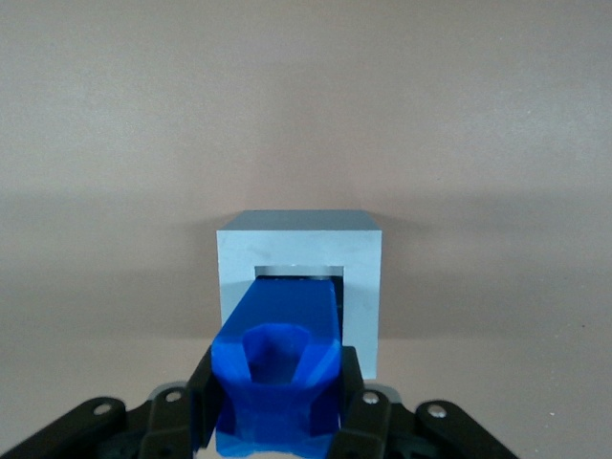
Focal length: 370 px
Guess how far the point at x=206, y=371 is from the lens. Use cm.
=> 12.6cm
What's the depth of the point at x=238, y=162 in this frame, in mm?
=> 267mm
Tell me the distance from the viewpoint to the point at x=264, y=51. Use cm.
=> 25.2cm
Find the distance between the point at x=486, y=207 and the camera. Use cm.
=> 27.5cm
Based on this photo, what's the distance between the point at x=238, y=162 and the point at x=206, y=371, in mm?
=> 173mm
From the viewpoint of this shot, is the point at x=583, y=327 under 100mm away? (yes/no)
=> no
